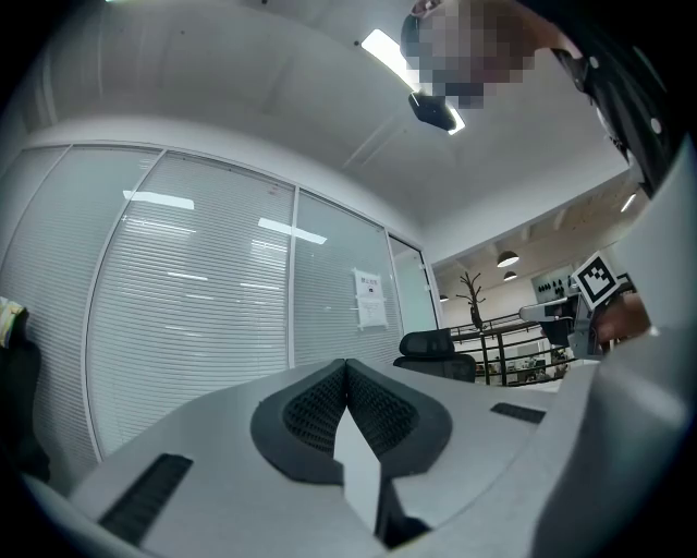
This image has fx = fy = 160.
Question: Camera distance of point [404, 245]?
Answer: 2.13 m.

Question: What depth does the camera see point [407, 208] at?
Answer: 2.54 m.

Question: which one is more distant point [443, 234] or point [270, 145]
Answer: Point [443, 234].

